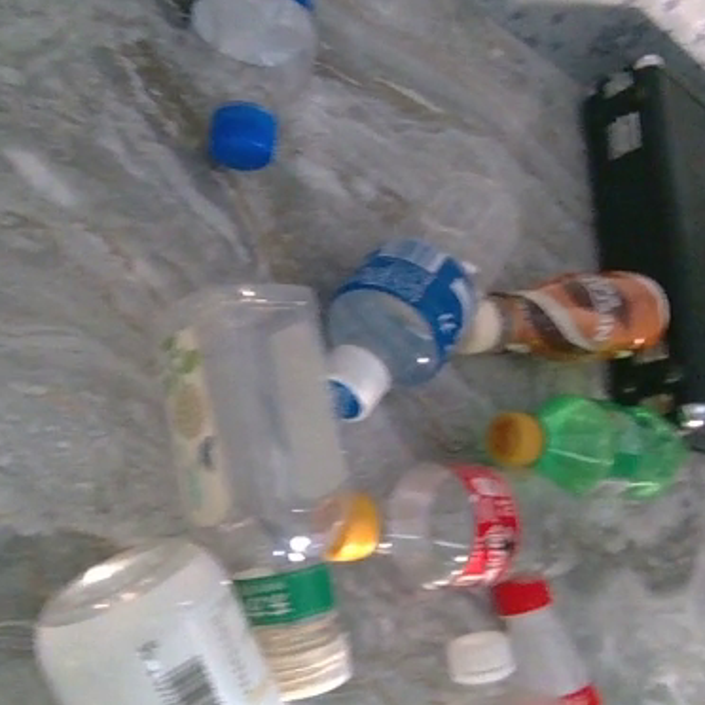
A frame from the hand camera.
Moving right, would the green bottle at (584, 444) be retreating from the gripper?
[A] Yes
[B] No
A
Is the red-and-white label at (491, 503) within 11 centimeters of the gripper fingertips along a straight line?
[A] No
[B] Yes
A
